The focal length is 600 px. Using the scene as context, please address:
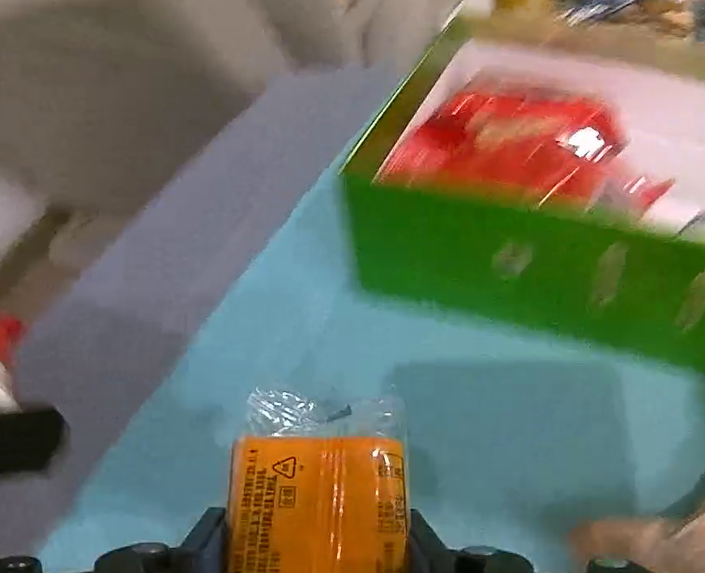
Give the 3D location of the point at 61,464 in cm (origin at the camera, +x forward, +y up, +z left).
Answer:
(22.7, -7.3, 12.4)

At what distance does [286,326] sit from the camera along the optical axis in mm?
267

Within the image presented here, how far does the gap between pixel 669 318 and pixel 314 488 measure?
0.158 m

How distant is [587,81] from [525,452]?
25.4 centimetres

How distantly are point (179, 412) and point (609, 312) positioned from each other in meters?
0.179

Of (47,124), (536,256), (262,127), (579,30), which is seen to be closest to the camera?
(536,256)

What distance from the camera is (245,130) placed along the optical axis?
40.8 cm

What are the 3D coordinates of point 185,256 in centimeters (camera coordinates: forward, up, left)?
(31.5, 1.7, 8.8)

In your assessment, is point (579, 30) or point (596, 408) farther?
point (579, 30)

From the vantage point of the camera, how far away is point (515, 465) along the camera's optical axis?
20.3cm

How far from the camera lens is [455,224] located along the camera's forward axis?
225 millimetres

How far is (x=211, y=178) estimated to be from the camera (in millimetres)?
369

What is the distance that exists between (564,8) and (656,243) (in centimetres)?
68.4

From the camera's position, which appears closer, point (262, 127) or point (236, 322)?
point (236, 322)

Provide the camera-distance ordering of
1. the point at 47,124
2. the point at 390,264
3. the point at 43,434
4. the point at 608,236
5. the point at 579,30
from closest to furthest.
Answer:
the point at 43,434 → the point at 608,236 → the point at 390,264 → the point at 579,30 → the point at 47,124

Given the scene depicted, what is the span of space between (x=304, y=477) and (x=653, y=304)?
153mm

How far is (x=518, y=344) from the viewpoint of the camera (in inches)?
9.56

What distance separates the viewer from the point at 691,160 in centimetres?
32.7

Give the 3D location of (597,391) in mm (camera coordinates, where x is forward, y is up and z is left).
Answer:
(221, -38, -97)

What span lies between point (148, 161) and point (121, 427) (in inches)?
17.91

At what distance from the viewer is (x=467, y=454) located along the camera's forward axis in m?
0.209

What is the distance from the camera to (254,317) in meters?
0.275
